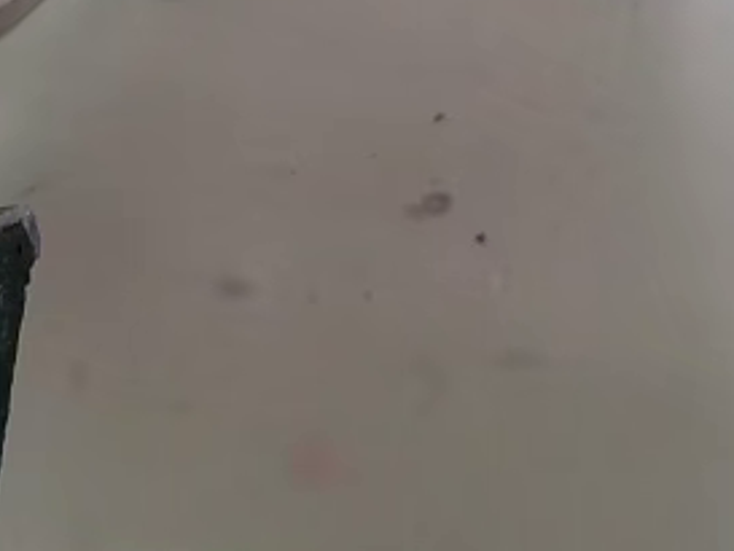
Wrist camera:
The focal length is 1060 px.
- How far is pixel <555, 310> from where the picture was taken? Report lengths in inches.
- 7.0 in
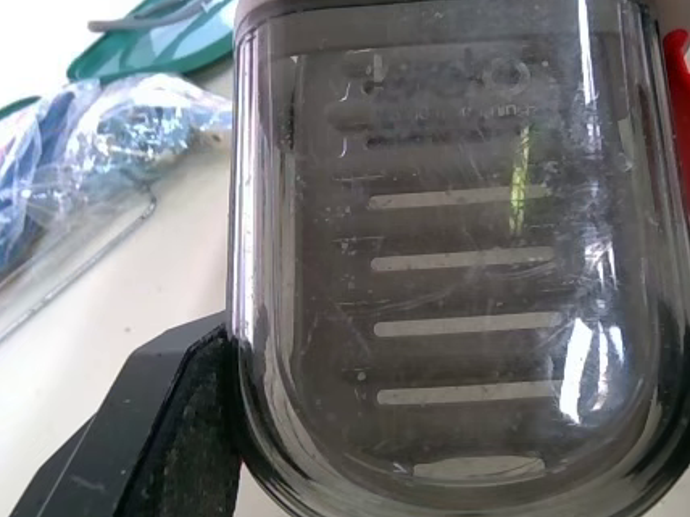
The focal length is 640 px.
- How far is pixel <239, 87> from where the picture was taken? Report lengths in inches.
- 3.9 in
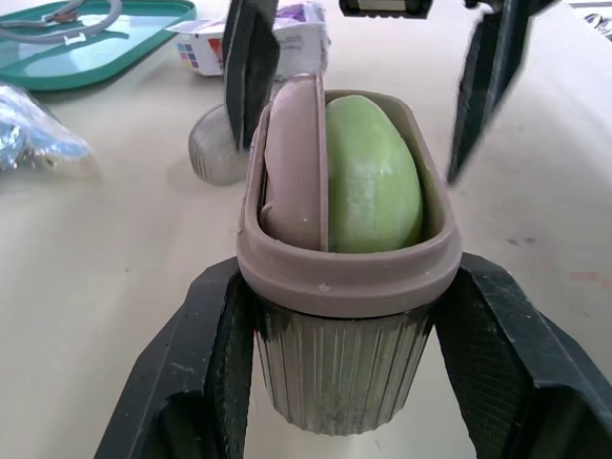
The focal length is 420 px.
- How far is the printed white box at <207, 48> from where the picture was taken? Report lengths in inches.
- 12.0 in
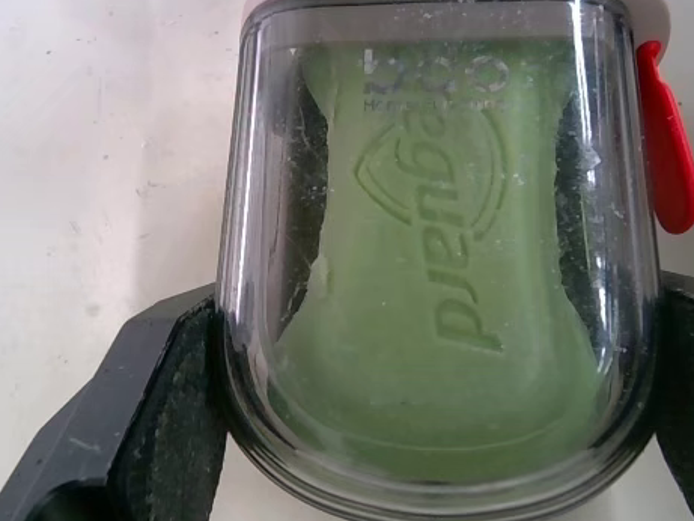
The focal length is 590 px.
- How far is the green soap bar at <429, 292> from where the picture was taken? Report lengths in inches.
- 3.2 in
